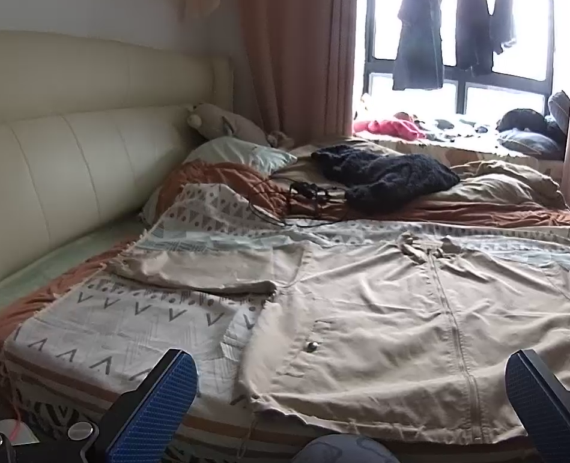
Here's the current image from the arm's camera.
From the lens, pixel (404,57) is about 6.7 feet away.
Going straight from pixel (524,45) to pixel (142,343) covers 10.4 feet.
Of pixel (142,343) and pixel (64,197), the more remote from the camera is pixel (64,197).
Pixel (395,120) appears at a camera distance of 6.9 feet.
The camera sees pixel (557,26) at a depth of 6.7 feet.
The distance from the camera to pixel (524,45) exceeds that to pixel (66,252) by 4.3 feet.
